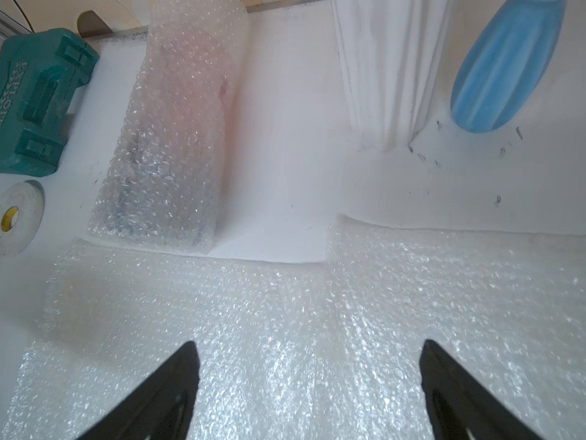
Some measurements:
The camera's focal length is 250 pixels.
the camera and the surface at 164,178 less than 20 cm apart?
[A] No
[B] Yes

[A] No

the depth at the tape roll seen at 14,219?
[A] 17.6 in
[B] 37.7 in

[A] 17.6 in

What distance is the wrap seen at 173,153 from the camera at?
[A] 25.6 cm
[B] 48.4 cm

[A] 25.6 cm

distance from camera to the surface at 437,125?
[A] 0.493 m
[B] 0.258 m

[B] 0.258 m

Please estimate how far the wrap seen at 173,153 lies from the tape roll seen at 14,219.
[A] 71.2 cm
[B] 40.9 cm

[B] 40.9 cm

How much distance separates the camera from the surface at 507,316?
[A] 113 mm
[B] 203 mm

[B] 203 mm

